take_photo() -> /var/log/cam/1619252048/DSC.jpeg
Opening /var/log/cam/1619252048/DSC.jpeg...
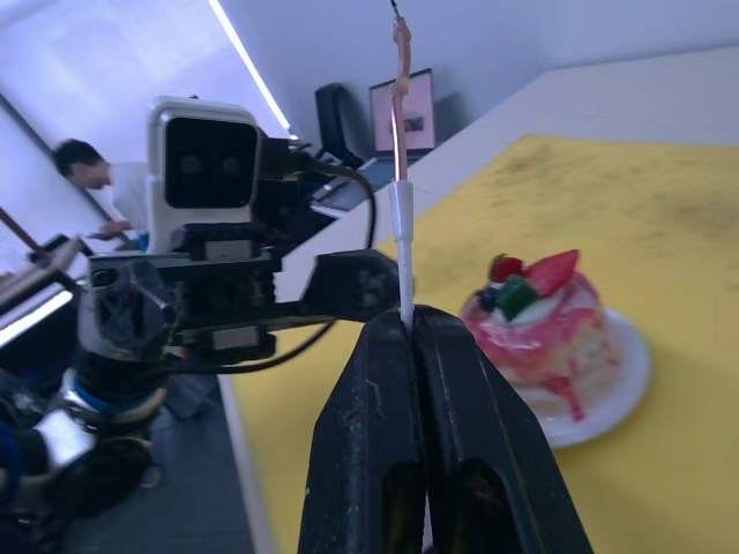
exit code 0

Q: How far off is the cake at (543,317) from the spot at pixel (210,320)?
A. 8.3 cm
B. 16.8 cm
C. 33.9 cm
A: B.
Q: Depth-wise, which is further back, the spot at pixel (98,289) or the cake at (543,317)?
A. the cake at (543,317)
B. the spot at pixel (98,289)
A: A.
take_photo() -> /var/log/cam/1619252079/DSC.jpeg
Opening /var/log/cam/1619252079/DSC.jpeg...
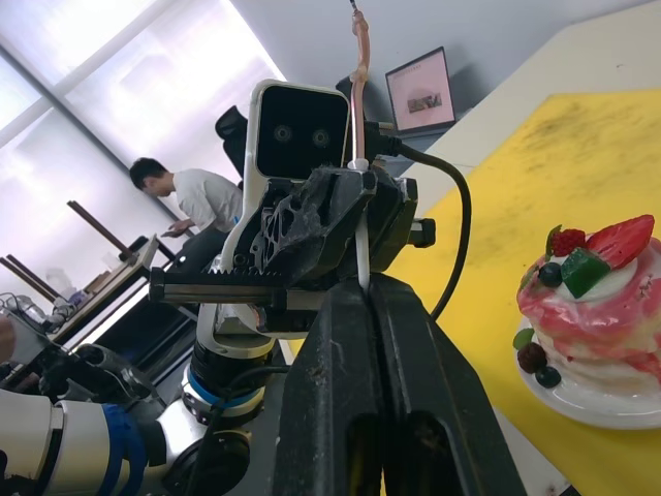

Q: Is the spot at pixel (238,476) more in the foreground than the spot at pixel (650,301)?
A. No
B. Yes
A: A.
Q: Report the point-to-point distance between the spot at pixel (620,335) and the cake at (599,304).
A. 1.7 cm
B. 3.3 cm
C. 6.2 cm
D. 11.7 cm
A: A.
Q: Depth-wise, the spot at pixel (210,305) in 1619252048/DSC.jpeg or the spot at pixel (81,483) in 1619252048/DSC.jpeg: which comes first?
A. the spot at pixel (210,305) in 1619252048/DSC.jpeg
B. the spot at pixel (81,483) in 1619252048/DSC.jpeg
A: A.
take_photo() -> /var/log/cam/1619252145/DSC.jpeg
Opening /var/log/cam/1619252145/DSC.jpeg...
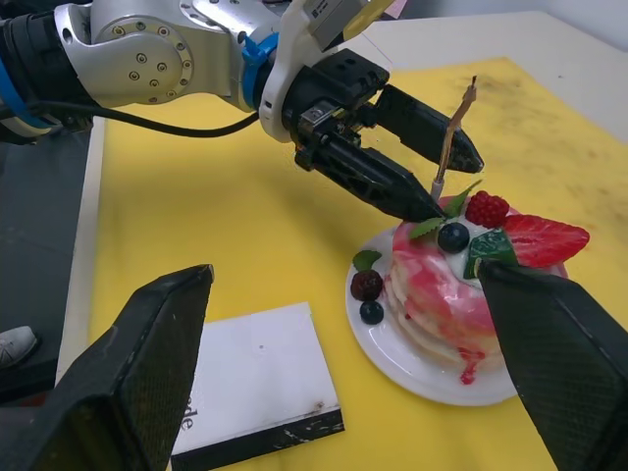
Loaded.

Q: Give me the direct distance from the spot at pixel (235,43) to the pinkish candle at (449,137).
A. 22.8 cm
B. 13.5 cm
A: B.
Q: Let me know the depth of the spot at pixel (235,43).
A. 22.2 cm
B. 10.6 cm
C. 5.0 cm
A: A.
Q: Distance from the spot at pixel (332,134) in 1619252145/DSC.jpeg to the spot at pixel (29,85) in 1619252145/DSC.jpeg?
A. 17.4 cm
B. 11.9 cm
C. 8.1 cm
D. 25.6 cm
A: A.
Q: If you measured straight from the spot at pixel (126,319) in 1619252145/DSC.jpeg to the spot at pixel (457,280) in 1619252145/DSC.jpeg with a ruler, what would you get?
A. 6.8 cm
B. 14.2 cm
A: B.
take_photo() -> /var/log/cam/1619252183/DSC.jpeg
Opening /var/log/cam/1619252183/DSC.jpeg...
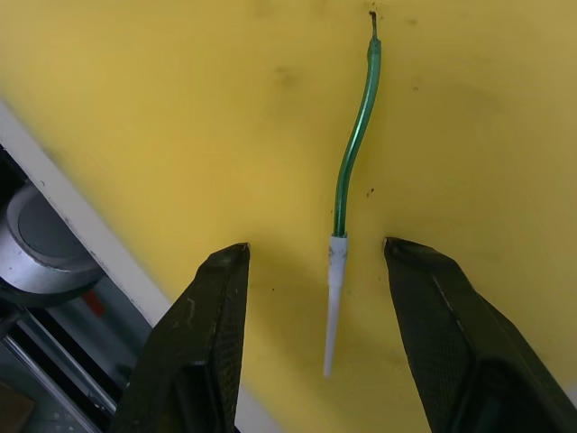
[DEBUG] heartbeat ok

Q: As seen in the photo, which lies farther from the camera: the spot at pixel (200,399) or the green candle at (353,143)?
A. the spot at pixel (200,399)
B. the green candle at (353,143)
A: B.
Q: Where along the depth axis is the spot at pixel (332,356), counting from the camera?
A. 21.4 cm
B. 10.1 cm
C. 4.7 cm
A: B.
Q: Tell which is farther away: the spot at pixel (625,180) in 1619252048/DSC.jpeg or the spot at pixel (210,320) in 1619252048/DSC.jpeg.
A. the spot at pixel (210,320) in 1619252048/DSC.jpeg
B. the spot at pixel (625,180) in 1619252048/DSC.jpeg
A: B.
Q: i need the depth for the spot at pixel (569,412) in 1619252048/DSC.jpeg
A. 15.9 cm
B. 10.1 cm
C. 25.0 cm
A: C.
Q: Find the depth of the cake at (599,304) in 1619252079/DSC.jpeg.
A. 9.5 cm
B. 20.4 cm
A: B.
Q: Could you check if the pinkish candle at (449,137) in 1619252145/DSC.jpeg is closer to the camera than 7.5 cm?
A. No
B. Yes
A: A.
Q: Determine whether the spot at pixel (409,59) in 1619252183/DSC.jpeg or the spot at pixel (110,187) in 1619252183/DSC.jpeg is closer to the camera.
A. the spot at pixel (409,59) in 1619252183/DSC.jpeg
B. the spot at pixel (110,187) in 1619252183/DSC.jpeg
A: A.
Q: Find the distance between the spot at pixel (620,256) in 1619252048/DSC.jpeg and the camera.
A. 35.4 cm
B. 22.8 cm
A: A.
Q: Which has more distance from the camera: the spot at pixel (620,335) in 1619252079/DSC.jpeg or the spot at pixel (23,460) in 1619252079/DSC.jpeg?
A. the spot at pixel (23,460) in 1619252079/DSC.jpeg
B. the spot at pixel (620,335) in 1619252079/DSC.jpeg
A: A.
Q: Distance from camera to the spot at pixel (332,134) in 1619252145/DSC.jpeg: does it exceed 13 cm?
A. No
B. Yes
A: B.
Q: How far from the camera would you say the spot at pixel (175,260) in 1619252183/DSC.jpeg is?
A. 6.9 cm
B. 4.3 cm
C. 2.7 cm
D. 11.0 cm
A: D.
